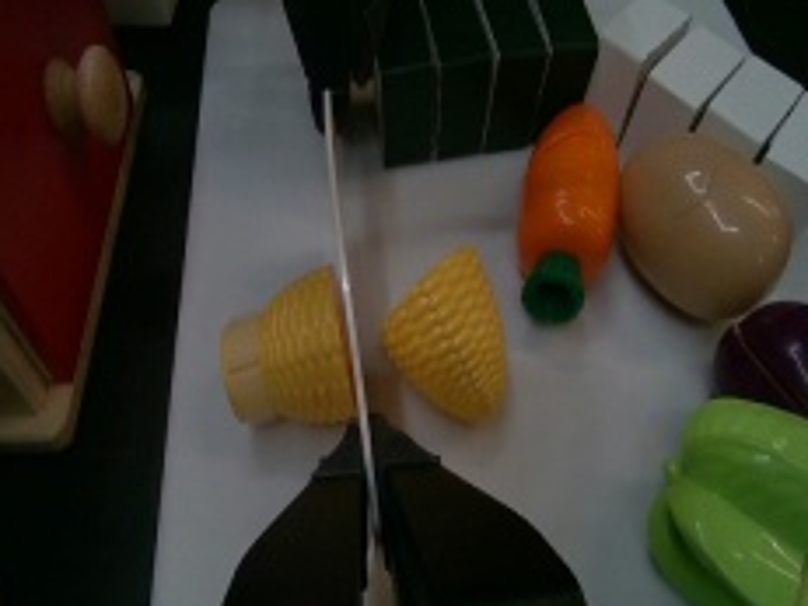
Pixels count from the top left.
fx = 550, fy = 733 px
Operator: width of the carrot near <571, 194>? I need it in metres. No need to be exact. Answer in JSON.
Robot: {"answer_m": 0.03}
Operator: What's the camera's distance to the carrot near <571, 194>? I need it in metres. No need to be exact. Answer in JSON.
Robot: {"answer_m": 0.20}
